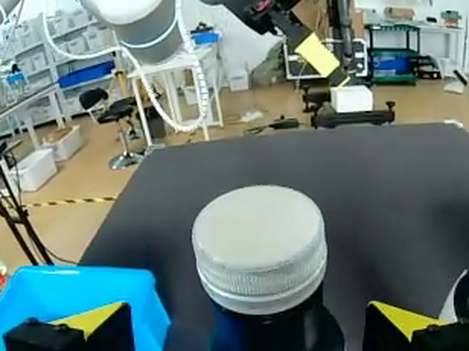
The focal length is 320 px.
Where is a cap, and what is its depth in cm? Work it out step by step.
Position in the image: (258, 236)
Edge pixels: (197, 260), (323, 239)
Apparent size = √((323 - 197)² + (260 - 239)²) = 128 px
Real size ≈ 3.5 cm
Distance = focal length × real size / apparent size = 320 × 3.5 / 128 = 8.8 cm
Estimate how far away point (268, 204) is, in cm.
9.7
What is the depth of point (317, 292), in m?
0.092
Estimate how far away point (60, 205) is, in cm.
198.7
